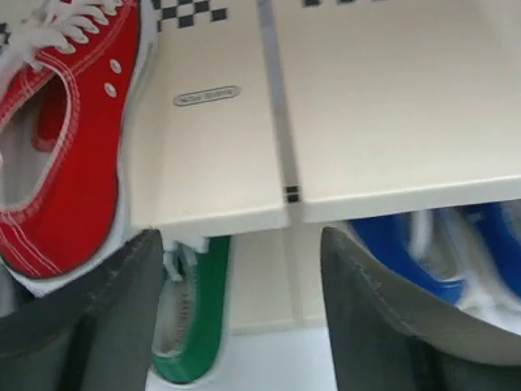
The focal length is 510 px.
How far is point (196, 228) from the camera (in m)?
0.28
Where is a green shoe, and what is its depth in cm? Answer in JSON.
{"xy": [191, 311], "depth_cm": 40.0}
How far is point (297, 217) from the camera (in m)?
0.29
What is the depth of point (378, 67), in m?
0.32
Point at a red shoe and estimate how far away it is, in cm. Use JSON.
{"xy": [54, 100], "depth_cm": 27.3}
